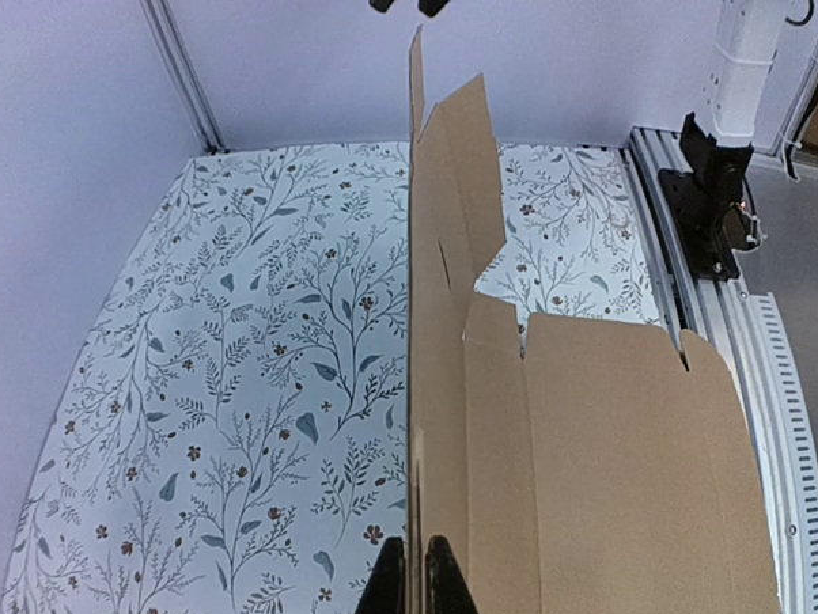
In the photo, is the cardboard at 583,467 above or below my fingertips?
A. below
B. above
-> B
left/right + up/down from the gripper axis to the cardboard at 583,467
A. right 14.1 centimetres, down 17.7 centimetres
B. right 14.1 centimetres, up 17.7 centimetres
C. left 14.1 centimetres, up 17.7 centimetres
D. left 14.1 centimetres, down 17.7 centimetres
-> A
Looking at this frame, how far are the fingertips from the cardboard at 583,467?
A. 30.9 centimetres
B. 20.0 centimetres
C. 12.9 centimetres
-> A
